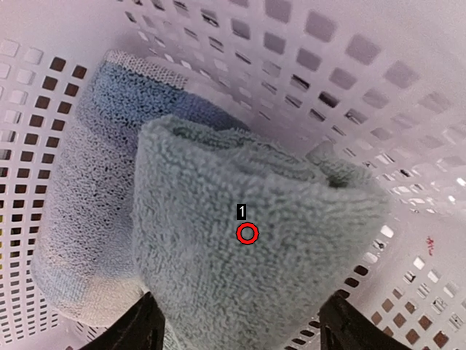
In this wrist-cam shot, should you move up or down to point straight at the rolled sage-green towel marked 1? up
